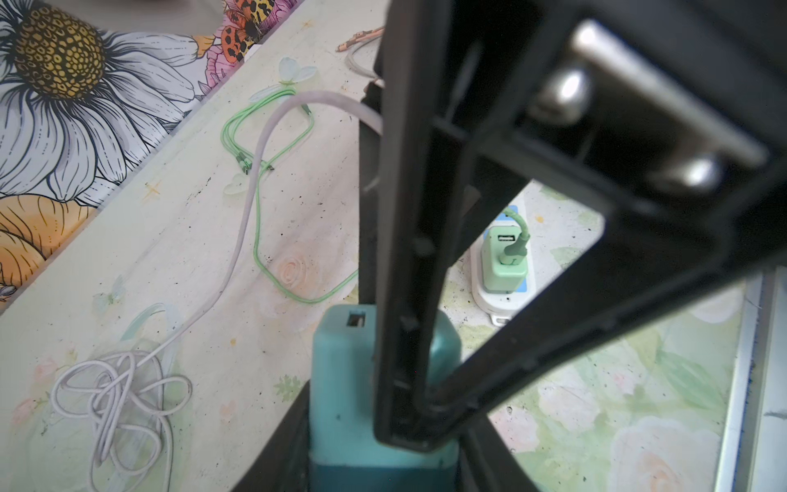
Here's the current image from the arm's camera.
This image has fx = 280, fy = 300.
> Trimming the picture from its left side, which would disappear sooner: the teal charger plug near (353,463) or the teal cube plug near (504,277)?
The teal charger plug.
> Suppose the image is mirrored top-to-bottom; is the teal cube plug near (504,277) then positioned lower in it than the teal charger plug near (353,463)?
Yes.
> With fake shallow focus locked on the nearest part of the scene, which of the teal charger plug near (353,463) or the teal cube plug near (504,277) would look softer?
The teal cube plug.
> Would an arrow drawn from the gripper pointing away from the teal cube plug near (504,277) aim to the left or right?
Left.
